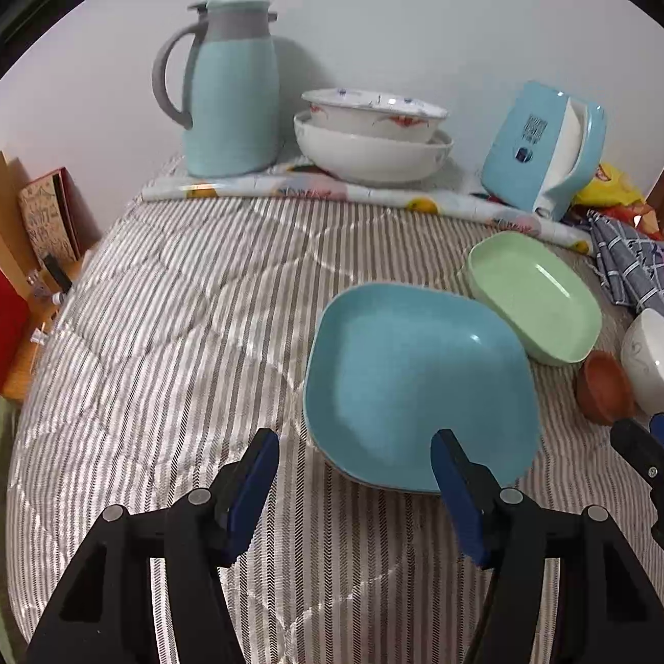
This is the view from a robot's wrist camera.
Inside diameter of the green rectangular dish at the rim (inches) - 5.7 inches
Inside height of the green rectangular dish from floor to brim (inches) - 1.1 inches
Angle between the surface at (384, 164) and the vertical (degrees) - 15°
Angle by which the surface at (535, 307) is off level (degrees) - 0°
